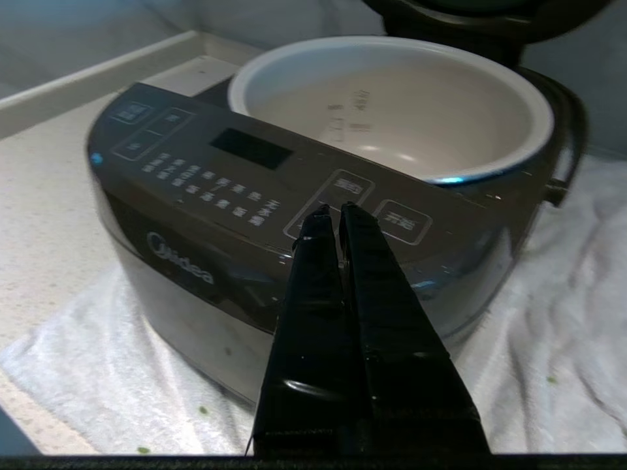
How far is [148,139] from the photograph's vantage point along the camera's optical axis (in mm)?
209

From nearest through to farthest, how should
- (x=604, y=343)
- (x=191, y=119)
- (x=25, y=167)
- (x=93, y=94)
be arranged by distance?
(x=191, y=119) → (x=604, y=343) → (x=25, y=167) → (x=93, y=94)

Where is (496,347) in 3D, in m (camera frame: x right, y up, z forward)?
(0.144, -0.089, 0.330)

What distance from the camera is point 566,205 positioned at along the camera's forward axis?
0.44 meters

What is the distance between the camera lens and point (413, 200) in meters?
0.17

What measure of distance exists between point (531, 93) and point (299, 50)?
19.2 cm

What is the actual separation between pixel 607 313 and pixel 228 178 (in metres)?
0.33

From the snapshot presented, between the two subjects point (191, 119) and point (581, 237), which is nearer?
point (191, 119)

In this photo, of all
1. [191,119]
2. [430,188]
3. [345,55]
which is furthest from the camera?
[345,55]

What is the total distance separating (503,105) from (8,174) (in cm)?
55.7

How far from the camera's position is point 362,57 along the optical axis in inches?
15.49

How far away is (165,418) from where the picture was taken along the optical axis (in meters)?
0.29

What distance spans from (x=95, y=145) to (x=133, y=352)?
0.603ft

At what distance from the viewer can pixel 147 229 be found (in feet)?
0.61

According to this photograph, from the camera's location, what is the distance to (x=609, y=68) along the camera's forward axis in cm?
46.6

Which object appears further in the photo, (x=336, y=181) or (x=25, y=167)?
(x=25, y=167)

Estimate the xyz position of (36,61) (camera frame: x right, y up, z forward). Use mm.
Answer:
(-383, 241, 570)

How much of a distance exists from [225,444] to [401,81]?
34.3cm

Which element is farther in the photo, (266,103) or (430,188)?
(266,103)

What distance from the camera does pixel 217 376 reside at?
0.845 feet

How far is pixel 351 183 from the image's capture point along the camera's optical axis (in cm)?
17.9

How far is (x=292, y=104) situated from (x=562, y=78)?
33.9 centimetres

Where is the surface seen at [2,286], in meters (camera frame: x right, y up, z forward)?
(-0.294, -0.048, 0.387)
